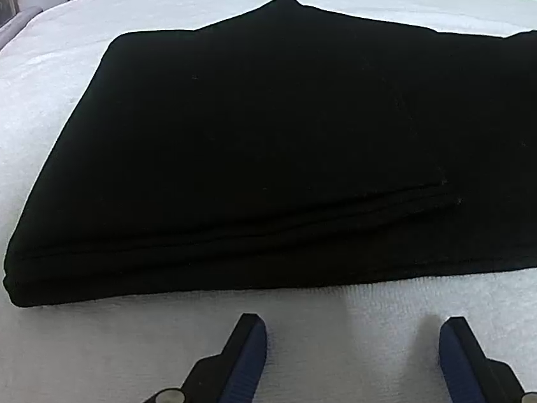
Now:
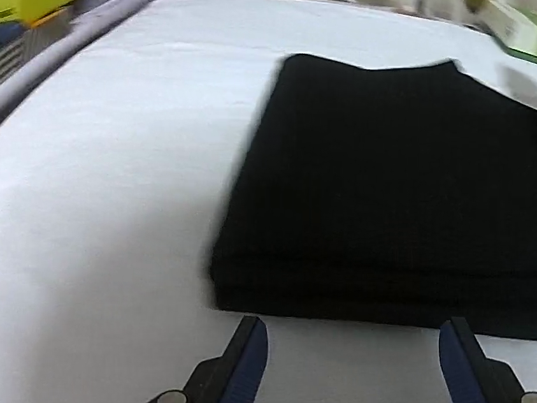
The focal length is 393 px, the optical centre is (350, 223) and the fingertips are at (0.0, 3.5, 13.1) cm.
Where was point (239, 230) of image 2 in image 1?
[42, 222]
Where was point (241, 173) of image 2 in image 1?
[45, 167]
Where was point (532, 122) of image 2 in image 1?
[386, 35]
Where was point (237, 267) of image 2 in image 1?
[33, 261]
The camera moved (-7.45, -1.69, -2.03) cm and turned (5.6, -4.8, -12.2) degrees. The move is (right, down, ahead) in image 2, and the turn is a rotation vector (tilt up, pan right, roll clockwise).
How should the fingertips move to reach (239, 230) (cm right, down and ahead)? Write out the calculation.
Match in image 1: (42, 222)
Lens distortion: too large to triangulate
Estimated depth ≈ 16.3 cm
Right of the camera = (x - centre x) × depth / focal length = (239 - 350) × 16.3 / 393 = -4.6 cm
Down from the camera = (y - centre y) × depth / focal length = (230 - 223) × 16.3 / 393 = 0.3 cm
Offset = (right, down, depth) - fingertips = (-4.6, 0.3, 16.3) - (0.0, 3.5, 13.1) = (-4.6, -3.2, 3.2) cm
Would closing now pinch that exact spot? no
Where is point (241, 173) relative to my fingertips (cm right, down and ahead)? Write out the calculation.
Match in image 1: (45, 167)
Lens distortion: too large to triangulate
Estimated depth ≈ 19.0 cm
Right of the camera ≈ -5.5 cm
Down from the camera ≈ -2.5 cm
Offset = (right, down, depth) - fingertips = (-5.5, -2.5, 19.0) - (0.0, 3.5, 13.1) = (-5.5, -6.0, 5.9) cm
Would closing now pinch that exact spot? no
